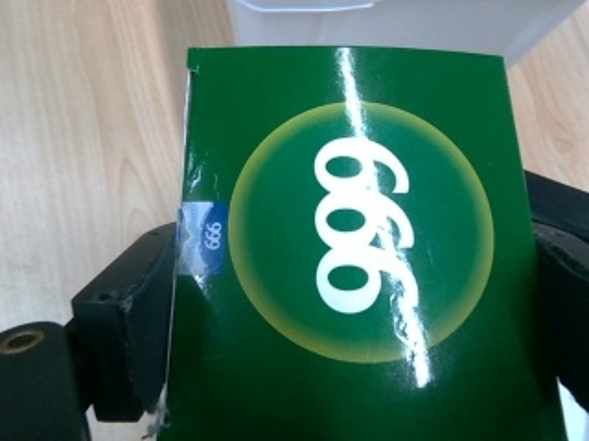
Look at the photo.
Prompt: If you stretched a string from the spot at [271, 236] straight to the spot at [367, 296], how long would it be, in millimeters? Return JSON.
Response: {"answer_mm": 23}

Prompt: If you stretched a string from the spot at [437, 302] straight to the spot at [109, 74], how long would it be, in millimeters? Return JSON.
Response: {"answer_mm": 248}

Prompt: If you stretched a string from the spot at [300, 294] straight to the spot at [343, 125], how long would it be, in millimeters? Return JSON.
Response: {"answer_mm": 38}

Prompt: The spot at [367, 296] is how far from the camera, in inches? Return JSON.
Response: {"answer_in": 3.2}

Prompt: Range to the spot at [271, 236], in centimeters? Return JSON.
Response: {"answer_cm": 8.4}

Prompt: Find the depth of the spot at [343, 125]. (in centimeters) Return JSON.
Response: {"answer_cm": 8.9}

